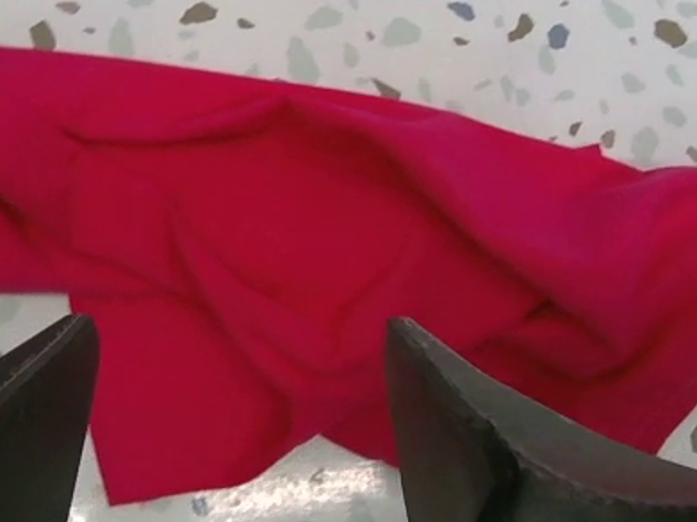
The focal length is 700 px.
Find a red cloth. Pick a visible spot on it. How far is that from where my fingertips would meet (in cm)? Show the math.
Where the fingertips would meet: at (238, 330), depth ~ 14.8 cm
Red cloth: at (239, 227), depth ~ 33.4 cm
Ahead = object depth - fingertip depth = 33.4 - 14.8 = 18.6 cm
Right of the fingertips ~ -1.0 cm
Down from the fingertips ~ -1.9 cm
Straight-line distance = sqrt(ahead**2 + right**2 + down**2) = sqrt(18.6**2 + (-1.0)**2 + (-1.9)**2) = 18.7 cm
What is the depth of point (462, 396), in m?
0.098
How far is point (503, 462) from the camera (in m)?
0.077
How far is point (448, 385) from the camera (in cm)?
10.3
